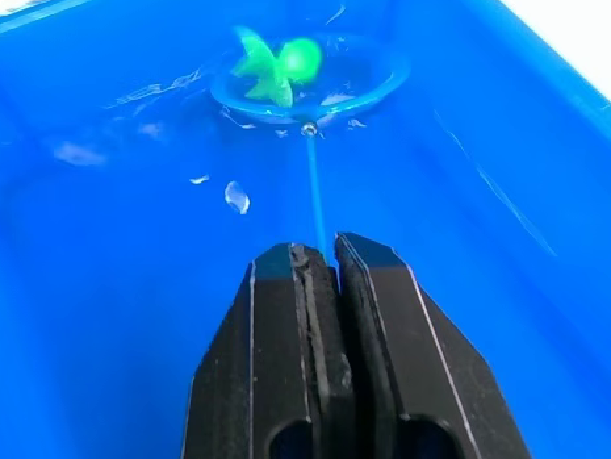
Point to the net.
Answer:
(313, 88)

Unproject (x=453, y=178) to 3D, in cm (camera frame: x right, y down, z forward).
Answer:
(5.3, -1.8, 18.6)

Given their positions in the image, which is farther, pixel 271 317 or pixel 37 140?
pixel 37 140

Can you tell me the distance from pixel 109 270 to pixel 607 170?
153 millimetres

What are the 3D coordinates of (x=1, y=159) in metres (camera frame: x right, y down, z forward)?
(-0.114, -0.026, 0.187)

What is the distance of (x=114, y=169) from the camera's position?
195 mm

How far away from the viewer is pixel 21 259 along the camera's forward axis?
0.579 feet

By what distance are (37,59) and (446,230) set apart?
5.95 inches

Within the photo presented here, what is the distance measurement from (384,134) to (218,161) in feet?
0.207

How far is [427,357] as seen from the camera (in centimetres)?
6.2

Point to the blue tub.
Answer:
(9, 343)

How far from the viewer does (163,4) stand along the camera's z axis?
0.574 ft

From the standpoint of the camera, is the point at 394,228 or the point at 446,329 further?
the point at 394,228

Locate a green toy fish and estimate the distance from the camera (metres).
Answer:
[275, 62], 0.192 metres

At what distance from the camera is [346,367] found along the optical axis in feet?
0.207

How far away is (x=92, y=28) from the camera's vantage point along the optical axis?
171mm

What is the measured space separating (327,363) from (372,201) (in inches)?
4.90

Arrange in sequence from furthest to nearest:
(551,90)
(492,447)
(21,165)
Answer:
(21,165)
(551,90)
(492,447)

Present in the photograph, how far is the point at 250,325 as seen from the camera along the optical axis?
6.6cm

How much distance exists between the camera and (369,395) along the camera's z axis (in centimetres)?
6.3
